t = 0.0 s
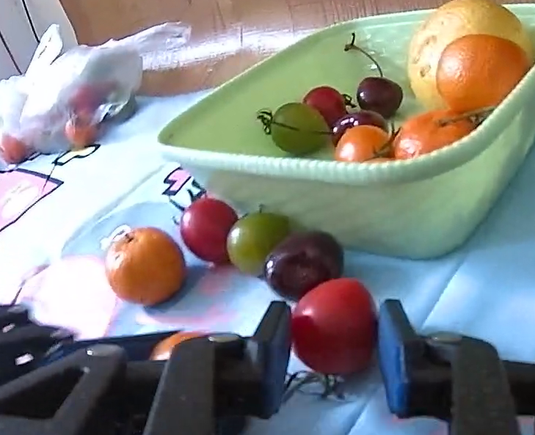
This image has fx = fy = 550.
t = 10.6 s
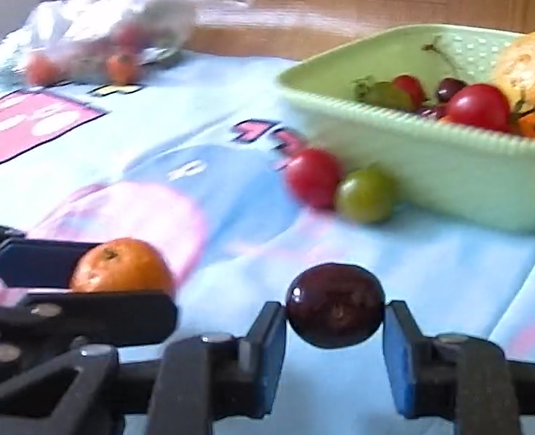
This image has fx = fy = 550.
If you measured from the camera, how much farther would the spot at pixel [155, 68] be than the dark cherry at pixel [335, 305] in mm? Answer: 404 millimetres.
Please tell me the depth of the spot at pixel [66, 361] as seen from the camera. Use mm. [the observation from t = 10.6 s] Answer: 86 millimetres.
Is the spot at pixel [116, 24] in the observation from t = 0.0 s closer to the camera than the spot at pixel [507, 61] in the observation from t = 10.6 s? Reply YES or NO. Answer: NO.
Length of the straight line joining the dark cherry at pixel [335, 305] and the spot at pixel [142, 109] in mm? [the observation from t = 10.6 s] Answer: 341 millimetres.
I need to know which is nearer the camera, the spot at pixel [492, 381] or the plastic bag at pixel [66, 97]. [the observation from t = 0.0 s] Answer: The spot at pixel [492, 381].
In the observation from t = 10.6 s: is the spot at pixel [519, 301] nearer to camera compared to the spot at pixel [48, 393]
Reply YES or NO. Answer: NO.
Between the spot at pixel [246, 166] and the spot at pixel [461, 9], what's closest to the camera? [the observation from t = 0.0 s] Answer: The spot at pixel [246, 166].
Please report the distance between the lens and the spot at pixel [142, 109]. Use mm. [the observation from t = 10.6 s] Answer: 432 millimetres.
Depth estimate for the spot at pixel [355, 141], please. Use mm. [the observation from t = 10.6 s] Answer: 246 millimetres.
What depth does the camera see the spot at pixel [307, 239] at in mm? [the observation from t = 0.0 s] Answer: 198 millimetres.
